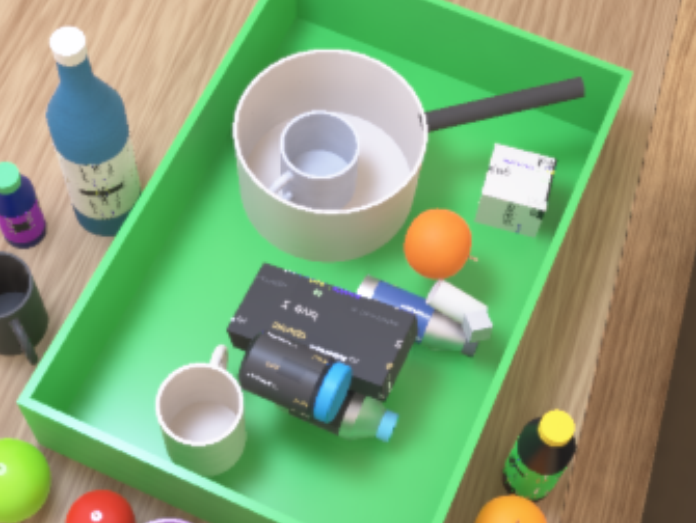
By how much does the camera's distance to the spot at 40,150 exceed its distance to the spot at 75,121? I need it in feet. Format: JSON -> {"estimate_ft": 0.8}
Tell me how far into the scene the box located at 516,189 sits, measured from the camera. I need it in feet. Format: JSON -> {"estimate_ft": 4.4}
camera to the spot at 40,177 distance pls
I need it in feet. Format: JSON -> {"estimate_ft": 4.6}
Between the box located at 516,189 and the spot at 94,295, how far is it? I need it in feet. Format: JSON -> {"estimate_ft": 1.5}
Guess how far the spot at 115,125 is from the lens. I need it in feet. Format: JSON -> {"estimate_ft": 4.0}
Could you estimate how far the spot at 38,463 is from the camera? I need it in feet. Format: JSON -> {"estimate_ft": 3.9}
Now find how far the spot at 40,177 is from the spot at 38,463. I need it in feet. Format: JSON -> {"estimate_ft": 1.2}
